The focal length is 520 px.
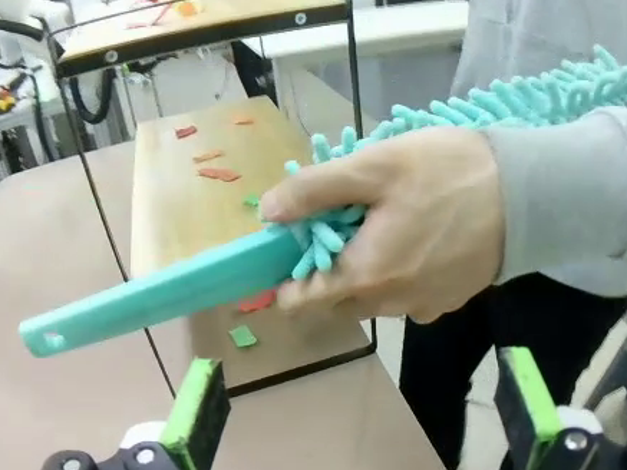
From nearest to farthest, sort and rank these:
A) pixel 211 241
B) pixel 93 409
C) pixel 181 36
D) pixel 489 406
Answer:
pixel 181 36
pixel 211 241
pixel 93 409
pixel 489 406

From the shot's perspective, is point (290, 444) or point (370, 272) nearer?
point (370, 272)

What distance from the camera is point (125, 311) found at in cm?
23.8

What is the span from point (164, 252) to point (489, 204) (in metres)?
0.293

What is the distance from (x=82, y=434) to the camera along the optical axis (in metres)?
0.462

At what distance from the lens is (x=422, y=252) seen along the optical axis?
0.221 meters

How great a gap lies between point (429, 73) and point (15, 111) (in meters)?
2.300

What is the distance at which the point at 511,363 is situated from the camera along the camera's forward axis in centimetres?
12.6

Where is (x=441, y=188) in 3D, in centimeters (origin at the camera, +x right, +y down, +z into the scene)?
(5.5, -2.0, 21.6)

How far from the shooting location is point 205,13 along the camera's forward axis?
1.148 ft

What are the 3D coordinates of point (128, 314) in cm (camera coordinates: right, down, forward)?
(-9.0, 3.9, 23.9)

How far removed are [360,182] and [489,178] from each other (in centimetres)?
5.7

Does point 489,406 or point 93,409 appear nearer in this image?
point 93,409

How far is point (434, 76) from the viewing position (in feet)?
9.708

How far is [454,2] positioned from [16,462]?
8.366 ft

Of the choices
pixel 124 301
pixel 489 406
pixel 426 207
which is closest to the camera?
pixel 426 207

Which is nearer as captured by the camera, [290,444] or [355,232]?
[355,232]

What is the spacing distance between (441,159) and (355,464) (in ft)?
0.986

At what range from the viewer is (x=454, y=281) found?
23.1 cm

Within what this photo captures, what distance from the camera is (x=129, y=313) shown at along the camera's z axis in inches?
9.41

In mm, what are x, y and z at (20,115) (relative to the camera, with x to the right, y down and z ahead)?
(-1351, -534, 2070)

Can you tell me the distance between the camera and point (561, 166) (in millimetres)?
213

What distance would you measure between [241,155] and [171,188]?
0.306 ft
